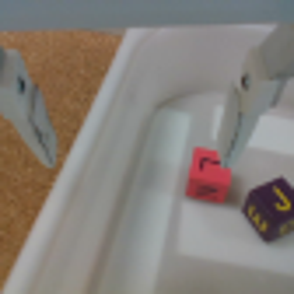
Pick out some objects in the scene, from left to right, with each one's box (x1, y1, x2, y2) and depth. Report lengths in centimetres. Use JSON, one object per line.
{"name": "white plastic tray", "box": [4, 28, 294, 294], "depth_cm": 32.9}
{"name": "red letter cube", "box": [186, 147, 231, 203], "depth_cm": 31.5}
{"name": "dark purple letter cube", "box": [242, 178, 294, 242], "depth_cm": 29.7}

